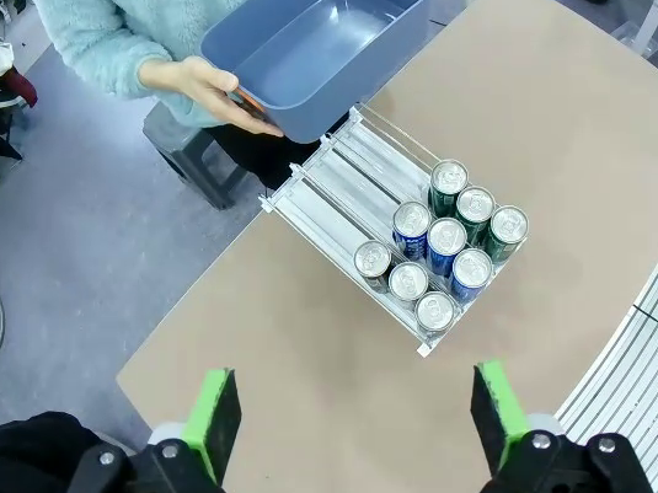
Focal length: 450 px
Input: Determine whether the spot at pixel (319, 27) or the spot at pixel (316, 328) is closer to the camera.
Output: spot at pixel (319, 27)
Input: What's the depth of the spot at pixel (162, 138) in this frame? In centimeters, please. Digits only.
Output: 144.7
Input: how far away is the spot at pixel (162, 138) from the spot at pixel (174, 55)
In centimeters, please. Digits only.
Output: 89.7
